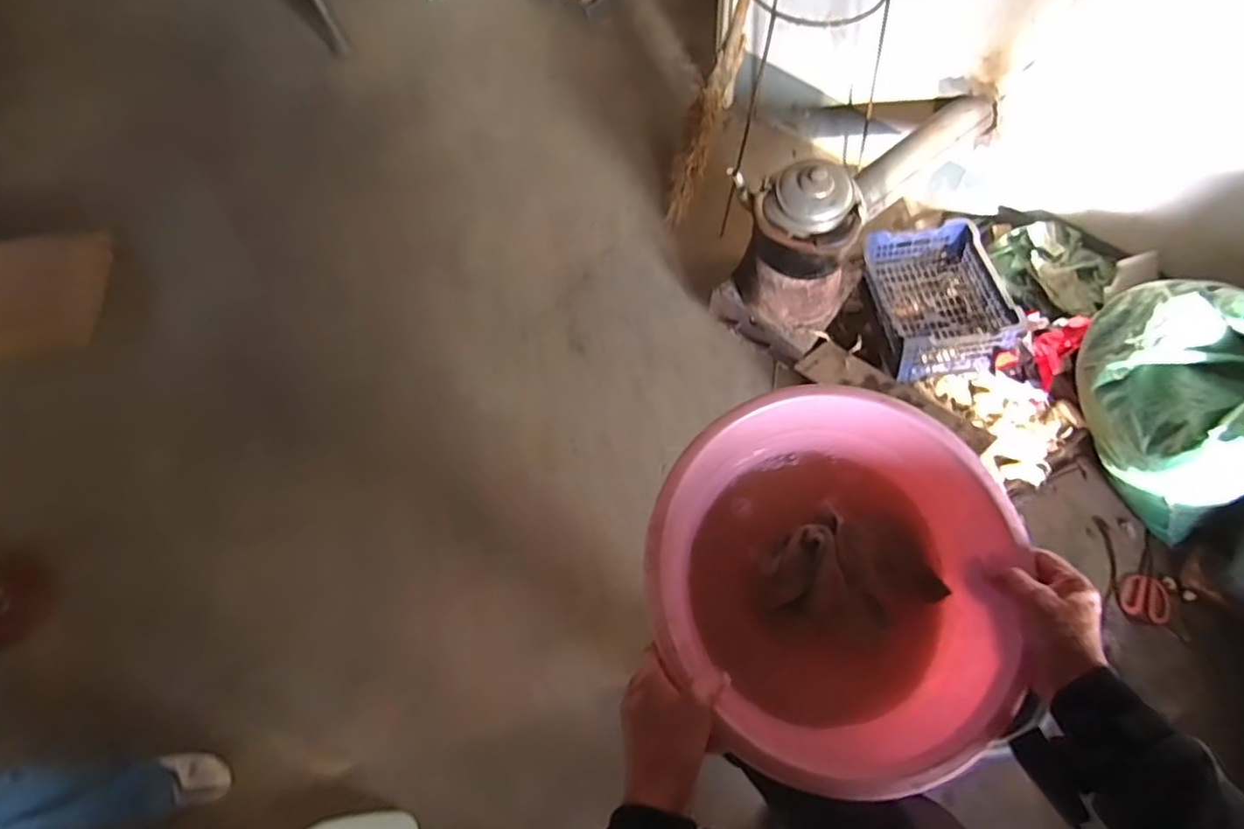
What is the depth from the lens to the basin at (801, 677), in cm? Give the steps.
Edge pixels: (838, 386), (838, 800)
Real span across the line of sight ≈ 41.8 cm
Apparent span = 800 - 386 = 414 px
Focal length ≈ 640 px
Depth = focal length × real span / apparent span = 640 × 41.8 / 414 = 64.6 cm
